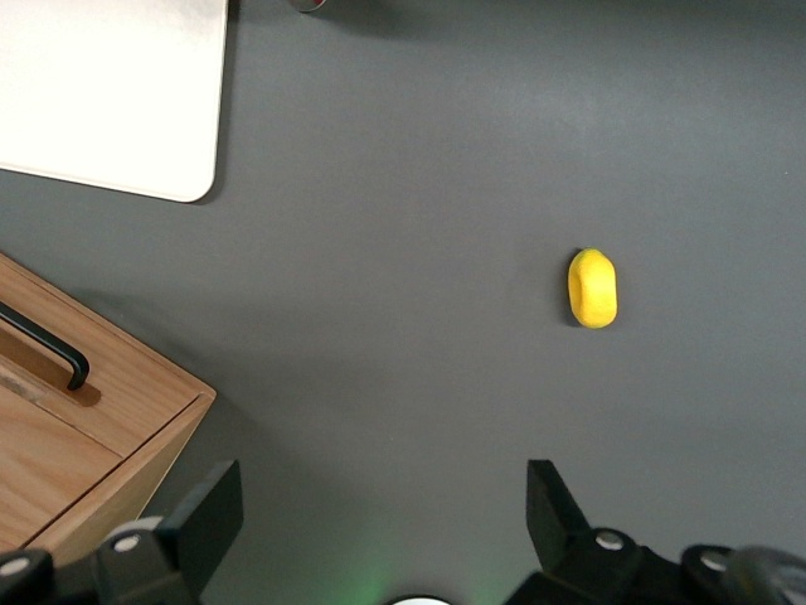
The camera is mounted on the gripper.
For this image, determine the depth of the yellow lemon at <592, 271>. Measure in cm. Around 49.0 cm.
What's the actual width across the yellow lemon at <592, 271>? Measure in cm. Somewhere near 4.7 cm.
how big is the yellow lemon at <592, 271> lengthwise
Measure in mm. About 82 mm, I think.
